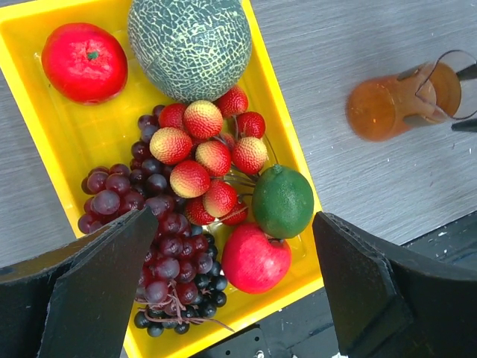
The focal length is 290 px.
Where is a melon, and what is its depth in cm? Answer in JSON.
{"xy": [190, 45], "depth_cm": 24.1}
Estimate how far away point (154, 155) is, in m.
0.280
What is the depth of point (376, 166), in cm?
42.4
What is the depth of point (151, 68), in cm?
26.1
